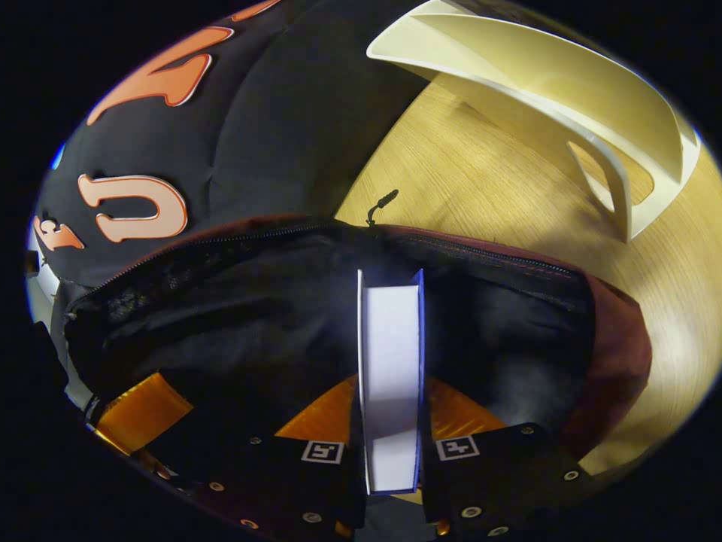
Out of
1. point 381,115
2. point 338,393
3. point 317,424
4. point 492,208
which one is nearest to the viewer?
point 317,424

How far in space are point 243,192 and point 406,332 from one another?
47.2cm

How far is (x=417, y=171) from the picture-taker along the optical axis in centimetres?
34.2

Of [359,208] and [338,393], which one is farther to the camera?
[359,208]

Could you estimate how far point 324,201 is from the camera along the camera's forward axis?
54.9 cm

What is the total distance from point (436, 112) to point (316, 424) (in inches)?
18.05

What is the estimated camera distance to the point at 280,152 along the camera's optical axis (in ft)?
1.242

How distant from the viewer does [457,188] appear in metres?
0.269

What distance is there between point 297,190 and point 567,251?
48.9 centimetres

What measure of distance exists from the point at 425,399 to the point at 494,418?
0.126ft

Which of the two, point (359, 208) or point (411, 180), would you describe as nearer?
point (411, 180)

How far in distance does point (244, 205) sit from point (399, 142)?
35.5cm

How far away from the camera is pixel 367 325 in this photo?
12.5cm

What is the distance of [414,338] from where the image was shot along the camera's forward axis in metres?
0.121

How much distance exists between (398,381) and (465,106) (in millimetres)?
392

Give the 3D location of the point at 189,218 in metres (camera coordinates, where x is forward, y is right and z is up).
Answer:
(0.457, -0.409, 0.142)

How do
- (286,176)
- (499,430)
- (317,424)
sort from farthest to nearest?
(286,176) → (317,424) → (499,430)

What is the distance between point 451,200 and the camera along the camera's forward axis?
27.7 centimetres

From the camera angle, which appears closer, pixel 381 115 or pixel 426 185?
pixel 426 185

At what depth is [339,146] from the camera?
41.4 cm

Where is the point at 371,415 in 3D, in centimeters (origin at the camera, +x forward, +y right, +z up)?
(10.7, 0.4, -8.6)

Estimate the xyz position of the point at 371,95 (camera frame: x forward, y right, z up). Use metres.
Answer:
(0.324, 0.011, 0.352)

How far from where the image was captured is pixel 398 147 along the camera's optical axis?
15.35 inches
